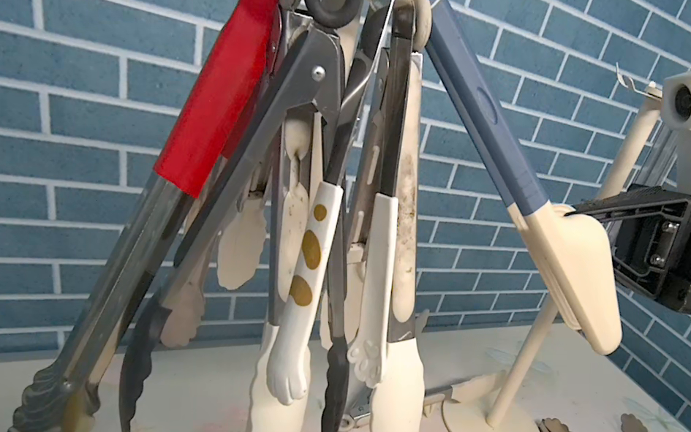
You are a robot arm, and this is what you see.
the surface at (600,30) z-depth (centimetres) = 69.3
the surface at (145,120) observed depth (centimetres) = 51.0
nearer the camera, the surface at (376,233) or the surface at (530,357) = surface at (376,233)
